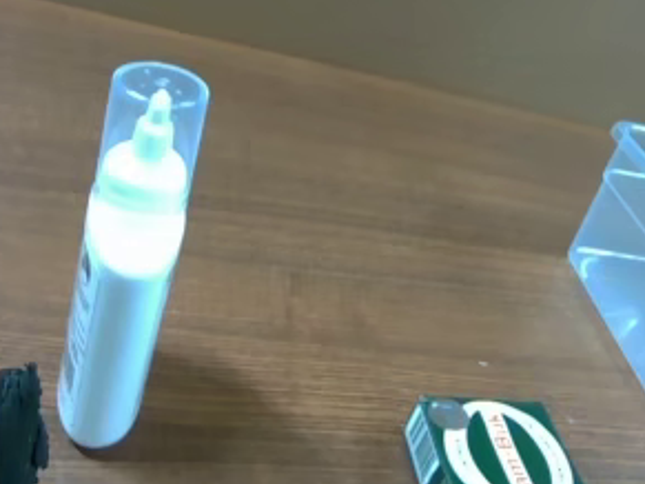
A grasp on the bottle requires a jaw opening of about 2.8 centimeters.
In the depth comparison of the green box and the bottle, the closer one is the bottle.
